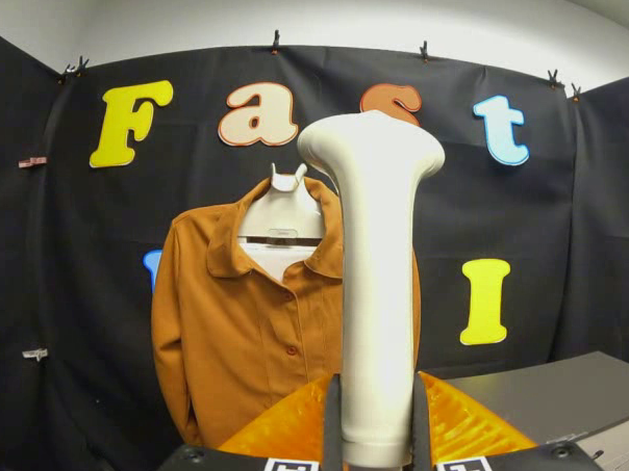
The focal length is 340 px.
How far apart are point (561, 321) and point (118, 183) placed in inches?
61.93

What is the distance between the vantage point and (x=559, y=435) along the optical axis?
0.327 m

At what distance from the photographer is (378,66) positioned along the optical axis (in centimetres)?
97.8

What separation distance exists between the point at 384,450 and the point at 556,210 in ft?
3.903

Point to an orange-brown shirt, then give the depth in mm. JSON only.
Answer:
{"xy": [242, 333], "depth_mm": 506}

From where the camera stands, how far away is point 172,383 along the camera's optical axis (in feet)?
1.593

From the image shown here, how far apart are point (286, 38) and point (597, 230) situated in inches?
52.30

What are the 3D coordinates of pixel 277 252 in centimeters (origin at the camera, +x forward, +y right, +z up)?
(52.8, -5.8, -2.9)

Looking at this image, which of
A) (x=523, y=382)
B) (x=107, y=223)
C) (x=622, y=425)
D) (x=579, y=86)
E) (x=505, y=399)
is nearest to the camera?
(x=622, y=425)

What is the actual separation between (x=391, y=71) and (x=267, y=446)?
1156mm

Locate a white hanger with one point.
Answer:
(281, 210)

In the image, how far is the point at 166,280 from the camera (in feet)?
1.699

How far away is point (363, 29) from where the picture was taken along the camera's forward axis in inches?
39.57

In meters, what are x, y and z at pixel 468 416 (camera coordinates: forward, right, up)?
(0.090, 0.048, -0.070)

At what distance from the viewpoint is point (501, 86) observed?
0.969 metres

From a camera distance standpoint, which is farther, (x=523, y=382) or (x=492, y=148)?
(x=492, y=148)

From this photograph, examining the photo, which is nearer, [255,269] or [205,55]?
[255,269]

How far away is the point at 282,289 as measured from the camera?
50.4 centimetres

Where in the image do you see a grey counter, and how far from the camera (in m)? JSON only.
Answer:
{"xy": [590, 400], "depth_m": 0.387}

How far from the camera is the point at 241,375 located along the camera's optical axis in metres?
0.495
